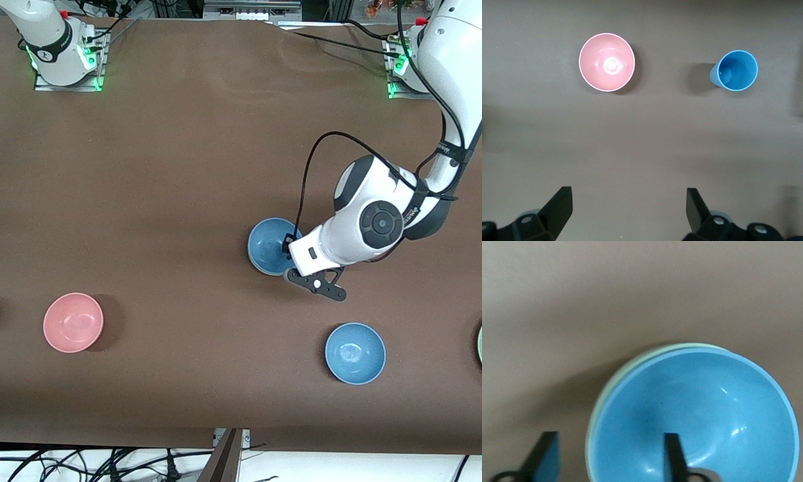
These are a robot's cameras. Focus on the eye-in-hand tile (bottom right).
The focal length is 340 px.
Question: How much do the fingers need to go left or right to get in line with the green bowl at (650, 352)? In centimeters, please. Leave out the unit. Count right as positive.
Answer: 2.4

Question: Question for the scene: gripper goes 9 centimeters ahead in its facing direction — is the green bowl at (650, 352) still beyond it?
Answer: nope

